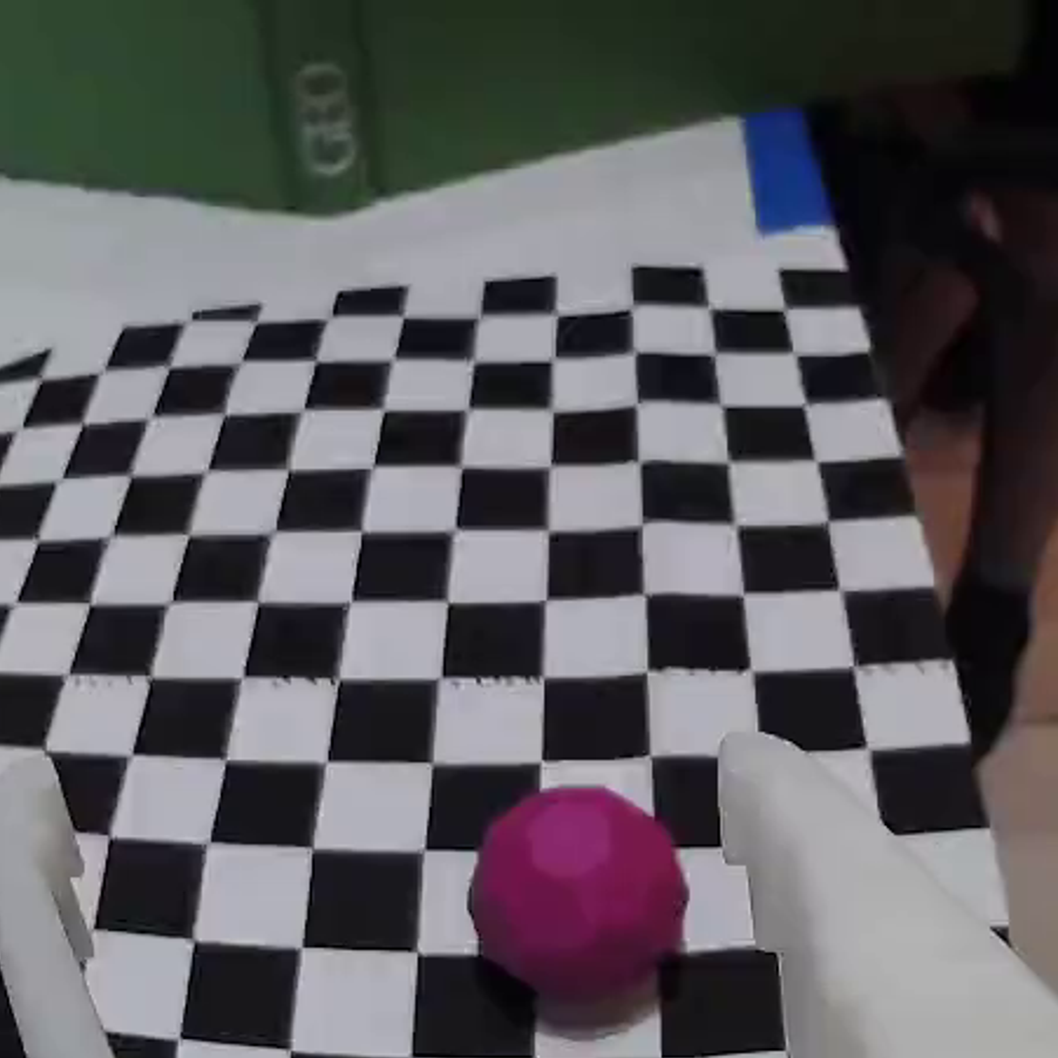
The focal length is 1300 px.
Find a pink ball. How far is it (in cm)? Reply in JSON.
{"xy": [580, 890], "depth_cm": 18.0}
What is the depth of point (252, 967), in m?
0.203
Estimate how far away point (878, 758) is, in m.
0.232
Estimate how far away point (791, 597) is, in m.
0.261
